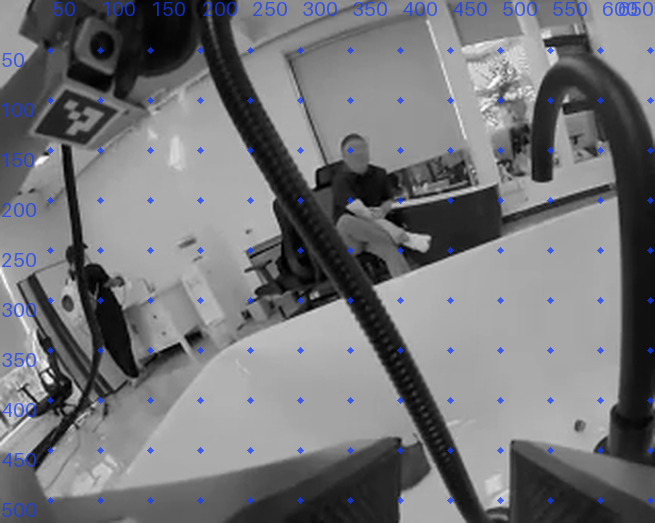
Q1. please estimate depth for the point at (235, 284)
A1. 399 cm.

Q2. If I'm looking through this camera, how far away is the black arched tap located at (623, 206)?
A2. 10 cm.

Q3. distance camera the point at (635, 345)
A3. 10 cm.

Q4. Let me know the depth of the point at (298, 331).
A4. 84 cm.

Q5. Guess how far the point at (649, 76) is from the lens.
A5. 204 cm.

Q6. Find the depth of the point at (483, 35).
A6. 274 cm.

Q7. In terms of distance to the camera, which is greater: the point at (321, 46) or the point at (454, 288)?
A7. The point at (321, 46).

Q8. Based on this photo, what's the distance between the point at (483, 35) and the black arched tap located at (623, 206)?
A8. 389 cm.

